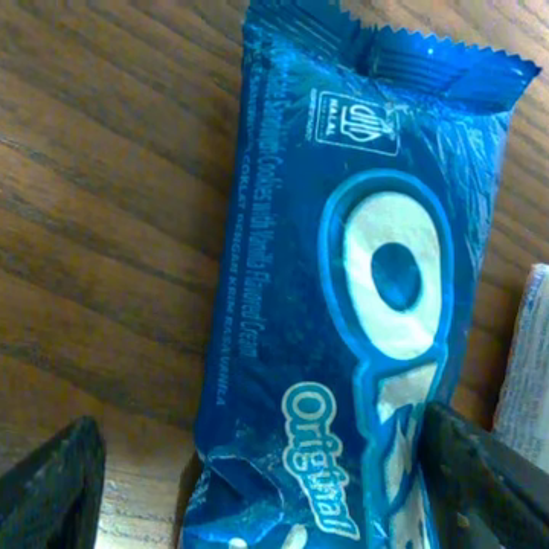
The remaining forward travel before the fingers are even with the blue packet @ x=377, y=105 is 1.7 centimetres.
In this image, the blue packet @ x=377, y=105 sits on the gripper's right.
